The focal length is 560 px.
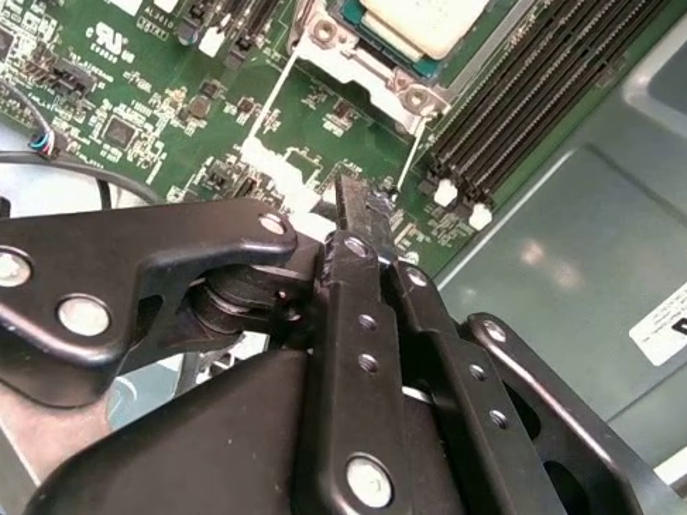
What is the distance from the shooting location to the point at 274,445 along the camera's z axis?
0.229ft

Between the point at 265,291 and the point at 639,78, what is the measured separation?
0.20 meters

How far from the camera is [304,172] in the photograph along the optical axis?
0.826 ft

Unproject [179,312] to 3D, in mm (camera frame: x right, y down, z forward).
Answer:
(-31, 11, 106)

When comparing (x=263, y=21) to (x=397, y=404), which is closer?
(x=397, y=404)

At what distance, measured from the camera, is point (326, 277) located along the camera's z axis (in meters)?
0.11

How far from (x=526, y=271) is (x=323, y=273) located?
14.6cm

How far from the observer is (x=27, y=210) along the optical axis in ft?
0.88

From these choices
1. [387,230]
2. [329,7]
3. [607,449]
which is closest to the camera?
[607,449]

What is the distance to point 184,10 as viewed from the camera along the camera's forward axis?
20.2cm

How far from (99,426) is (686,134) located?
20.7 centimetres

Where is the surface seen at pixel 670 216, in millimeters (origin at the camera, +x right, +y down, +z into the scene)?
(105, -13, 184)

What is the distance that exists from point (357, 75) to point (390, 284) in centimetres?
12.2

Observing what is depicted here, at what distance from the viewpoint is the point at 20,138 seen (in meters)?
0.25

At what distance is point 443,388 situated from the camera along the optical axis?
93 millimetres

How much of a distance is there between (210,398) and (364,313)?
0.110ft

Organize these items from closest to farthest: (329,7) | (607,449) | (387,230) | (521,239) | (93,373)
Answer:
(93,373) → (607,449) → (387,230) → (329,7) → (521,239)

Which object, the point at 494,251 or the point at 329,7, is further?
the point at 494,251

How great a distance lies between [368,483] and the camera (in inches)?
2.49

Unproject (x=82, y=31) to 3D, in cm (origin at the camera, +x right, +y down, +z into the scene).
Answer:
(-10.5, -9.1, 21.5)

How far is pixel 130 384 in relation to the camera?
0.665 feet

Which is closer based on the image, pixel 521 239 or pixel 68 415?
pixel 68 415

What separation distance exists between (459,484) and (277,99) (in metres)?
0.19
